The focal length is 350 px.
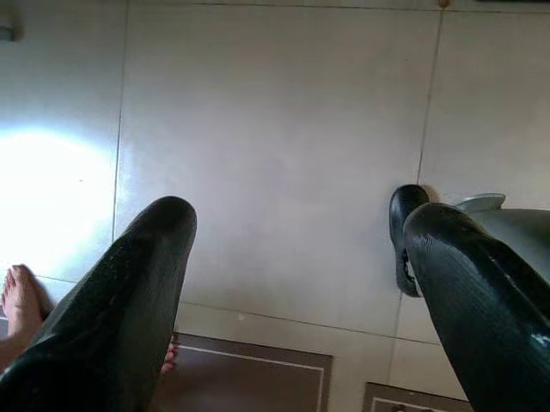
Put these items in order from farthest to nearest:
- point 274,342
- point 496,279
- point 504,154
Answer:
point 274,342
point 504,154
point 496,279

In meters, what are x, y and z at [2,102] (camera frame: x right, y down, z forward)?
(-0.585, -0.217, 0.737)

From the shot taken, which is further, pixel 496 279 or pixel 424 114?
pixel 424 114

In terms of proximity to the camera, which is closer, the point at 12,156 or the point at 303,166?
the point at 303,166

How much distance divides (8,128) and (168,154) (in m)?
0.374

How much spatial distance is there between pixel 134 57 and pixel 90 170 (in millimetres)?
243

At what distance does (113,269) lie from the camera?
0.210ft

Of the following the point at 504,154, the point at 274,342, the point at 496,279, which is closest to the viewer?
the point at 496,279

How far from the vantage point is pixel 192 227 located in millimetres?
107

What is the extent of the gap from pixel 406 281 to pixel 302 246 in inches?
7.47

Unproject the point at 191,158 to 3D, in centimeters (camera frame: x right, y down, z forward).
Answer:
(-16.7, -8.9, 67.0)

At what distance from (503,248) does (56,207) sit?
0.843 m

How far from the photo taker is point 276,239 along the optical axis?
65.7 cm

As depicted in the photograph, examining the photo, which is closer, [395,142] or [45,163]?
[395,142]

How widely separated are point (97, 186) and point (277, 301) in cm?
43.3

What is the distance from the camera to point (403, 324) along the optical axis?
63.5 centimetres

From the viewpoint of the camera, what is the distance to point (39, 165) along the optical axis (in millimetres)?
734

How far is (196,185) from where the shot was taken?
0.673 meters

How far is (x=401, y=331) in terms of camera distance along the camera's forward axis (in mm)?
637

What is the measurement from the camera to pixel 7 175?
2.467 ft

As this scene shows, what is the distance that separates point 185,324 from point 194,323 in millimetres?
21

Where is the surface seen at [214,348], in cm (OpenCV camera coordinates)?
(-12.8, 29.0, 70.1)

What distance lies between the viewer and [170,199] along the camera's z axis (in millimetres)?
105
